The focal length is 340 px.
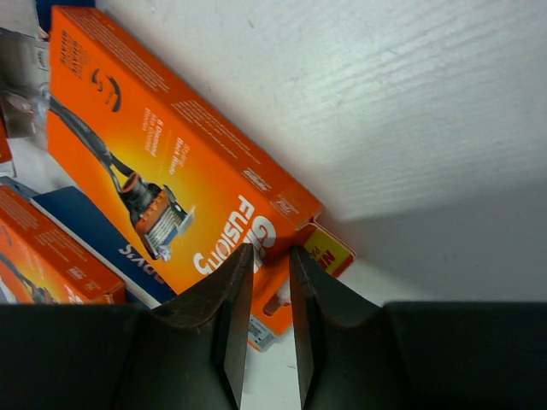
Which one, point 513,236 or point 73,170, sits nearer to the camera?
point 513,236

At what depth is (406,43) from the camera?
0.363ft

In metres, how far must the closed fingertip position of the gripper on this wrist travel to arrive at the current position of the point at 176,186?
0.06

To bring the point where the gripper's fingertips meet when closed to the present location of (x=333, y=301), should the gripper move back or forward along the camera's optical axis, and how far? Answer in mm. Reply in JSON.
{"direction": "back", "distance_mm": 68}

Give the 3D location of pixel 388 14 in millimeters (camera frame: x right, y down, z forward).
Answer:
(39, -63, 111)

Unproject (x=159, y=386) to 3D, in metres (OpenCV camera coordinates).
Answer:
(-0.015, 0.024, 0.044)

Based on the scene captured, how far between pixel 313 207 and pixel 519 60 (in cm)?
8.5

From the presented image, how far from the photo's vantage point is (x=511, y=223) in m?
0.11

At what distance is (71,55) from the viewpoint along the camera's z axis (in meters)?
0.18

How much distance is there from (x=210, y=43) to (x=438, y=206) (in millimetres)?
123

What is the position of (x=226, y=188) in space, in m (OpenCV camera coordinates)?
(-0.020, -0.007, 0.148)

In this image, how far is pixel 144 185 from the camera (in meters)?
0.18

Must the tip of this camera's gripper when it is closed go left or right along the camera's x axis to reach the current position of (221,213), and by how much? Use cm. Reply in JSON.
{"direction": "left", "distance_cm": 2.0}

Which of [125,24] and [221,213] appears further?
[125,24]

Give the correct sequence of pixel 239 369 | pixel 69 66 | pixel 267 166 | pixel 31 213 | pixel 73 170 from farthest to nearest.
1. pixel 31 213
2. pixel 73 170
3. pixel 69 66
4. pixel 267 166
5. pixel 239 369

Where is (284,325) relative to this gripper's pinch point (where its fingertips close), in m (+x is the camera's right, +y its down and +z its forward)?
(0.009, 0.042, 0.019)

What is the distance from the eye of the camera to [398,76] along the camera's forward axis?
115 mm

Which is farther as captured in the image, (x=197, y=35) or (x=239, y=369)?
(x=197, y=35)

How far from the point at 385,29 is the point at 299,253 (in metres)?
0.08

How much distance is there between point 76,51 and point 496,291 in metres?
0.22

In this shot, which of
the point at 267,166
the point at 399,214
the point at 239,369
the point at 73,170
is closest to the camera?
the point at 239,369

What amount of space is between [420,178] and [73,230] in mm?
236

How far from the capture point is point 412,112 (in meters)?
0.12

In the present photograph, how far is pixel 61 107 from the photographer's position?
0.20 m

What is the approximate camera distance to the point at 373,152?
0.13 m

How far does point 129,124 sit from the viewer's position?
0.17 m
